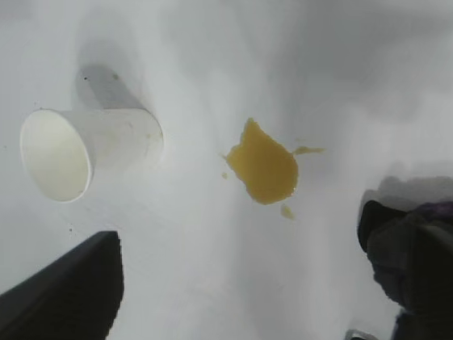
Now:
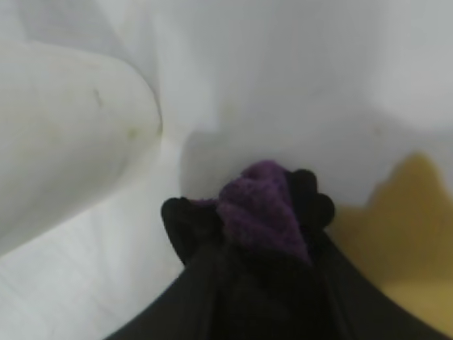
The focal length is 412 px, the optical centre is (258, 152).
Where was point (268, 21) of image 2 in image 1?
[189, 81]
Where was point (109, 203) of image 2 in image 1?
[148, 172]
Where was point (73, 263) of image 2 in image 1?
[140, 203]
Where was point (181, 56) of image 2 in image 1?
[162, 102]
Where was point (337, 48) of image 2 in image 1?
[214, 86]
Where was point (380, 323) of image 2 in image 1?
on the gripper
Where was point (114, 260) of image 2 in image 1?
[155, 197]
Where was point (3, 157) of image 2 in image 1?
[102, 145]
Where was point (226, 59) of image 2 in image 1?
[178, 99]
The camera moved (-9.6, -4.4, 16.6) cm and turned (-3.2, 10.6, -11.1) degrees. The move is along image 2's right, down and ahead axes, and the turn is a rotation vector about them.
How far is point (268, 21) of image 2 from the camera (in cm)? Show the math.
Match in image 1: (189, 81)
Lens distortion: small
With the camera's turn undone = (189, 81) rotated by (3.2, -10.6, 11.1) degrees = (125, 33)
Parallax in x = 125 - 268 = -143 px
Pixels from centre = 125 - 258 = -133 px
Depth = (focal length · move right - pixels from centre · move ahead) / parallax = (412 · (-9.6) - (-133) · 16.6) / (-143) = (-3955.2 - (-2207.8)) / (-143) = -1747.4 / (-143) = 12.2 cm
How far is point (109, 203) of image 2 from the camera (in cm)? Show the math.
Match in image 1: (148, 172)
Lens distortion: small
With the camera's turn undone = (148, 172) rotated by (3.2, -10.6, 11.1) degrees = (62, 119)
Parallax in y = 119 - 203 = -84 px
Pixels from centre = 119 - 152 = -33 px
Depth = (focal length · move down - pixels from centre · move ahead) / parallax = (412 · (-4.4) - (-33) · 16.6) / (-84) = (-1812.8 - (-547.8)) / (-84) = -1265 / (-84) = 15.1 cm
